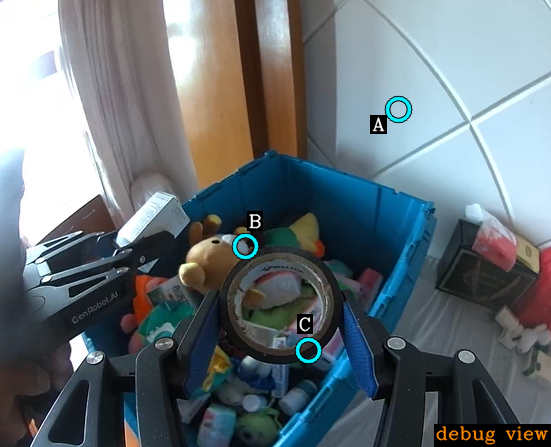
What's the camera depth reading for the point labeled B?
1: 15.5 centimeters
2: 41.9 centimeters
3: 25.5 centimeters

2: 41.9 centimeters

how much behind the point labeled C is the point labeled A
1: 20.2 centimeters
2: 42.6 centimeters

2: 42.6 centimeters

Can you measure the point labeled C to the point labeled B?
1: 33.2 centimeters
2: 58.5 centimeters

1: 33.2 centimeters

